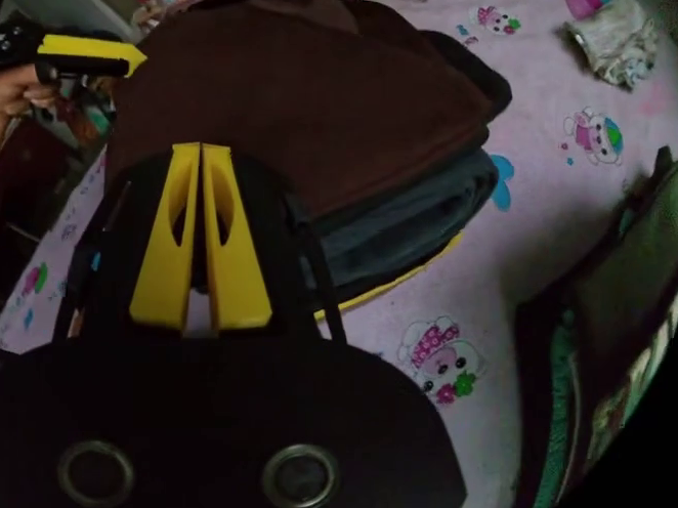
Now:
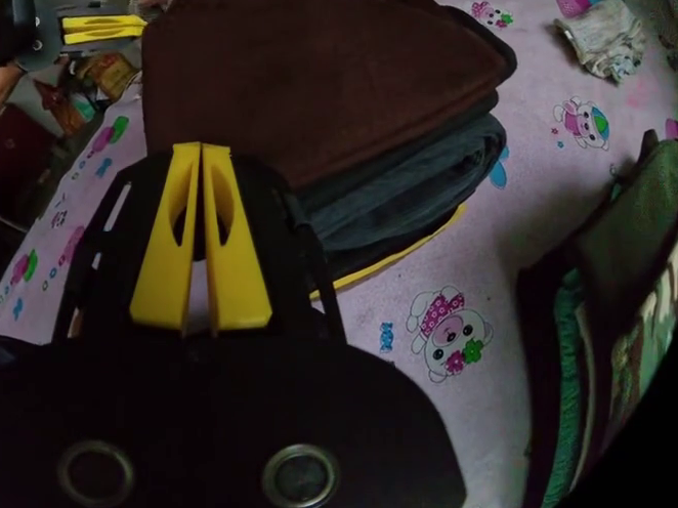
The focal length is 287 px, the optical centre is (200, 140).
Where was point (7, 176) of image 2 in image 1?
[23, 187]
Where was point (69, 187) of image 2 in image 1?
[78, 201]
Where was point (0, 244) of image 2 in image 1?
[15, 254]
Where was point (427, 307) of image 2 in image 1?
[419, 337]
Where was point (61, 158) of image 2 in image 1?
[76, 169]
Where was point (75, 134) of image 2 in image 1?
[89, 146]
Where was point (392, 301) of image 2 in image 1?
[384, 330]
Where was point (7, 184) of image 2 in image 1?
[23, 195]
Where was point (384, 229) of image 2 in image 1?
[359, 270]
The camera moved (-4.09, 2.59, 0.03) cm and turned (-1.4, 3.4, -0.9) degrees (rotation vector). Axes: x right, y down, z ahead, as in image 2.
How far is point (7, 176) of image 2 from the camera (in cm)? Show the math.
Same point in image 1: (23, 187)
Lens distortion: too large to triangulate
Depth by eye ≈ 279.1 cm
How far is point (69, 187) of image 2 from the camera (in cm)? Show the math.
Same point in image 1: (78, 201)
Lens distortion: too large to triangulate
Depth by eye ≈ 107.5 cm
